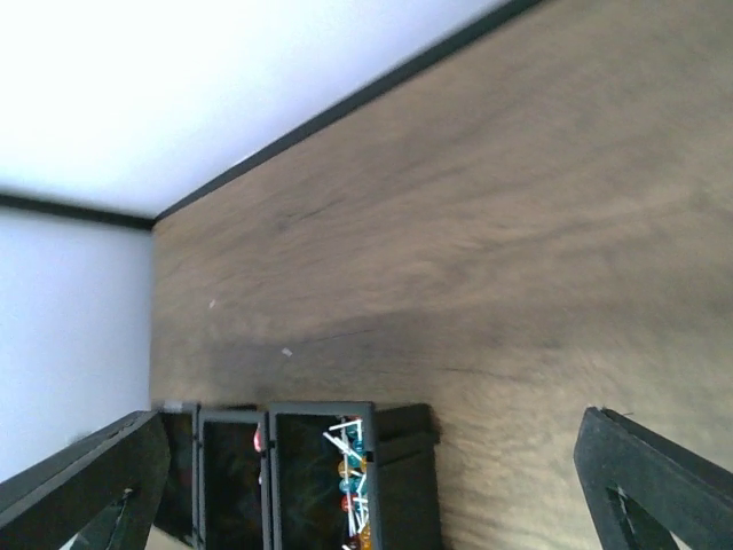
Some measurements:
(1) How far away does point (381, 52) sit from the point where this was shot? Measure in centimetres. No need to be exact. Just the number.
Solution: 42
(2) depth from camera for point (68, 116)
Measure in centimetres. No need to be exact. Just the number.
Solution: 49
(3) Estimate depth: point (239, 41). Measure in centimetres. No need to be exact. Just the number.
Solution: 39
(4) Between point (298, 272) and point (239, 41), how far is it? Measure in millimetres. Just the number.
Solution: 231
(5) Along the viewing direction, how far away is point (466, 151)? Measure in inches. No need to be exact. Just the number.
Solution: 14
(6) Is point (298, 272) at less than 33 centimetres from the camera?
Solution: no
